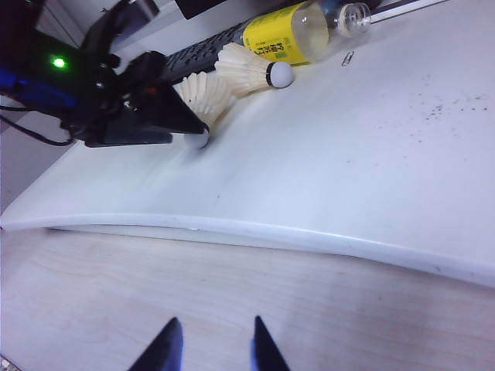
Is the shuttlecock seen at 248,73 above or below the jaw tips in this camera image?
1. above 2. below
1. above

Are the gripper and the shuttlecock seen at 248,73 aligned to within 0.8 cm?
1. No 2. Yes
1. No

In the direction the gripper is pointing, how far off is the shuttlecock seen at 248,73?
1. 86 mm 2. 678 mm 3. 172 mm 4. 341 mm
4. 341 mm

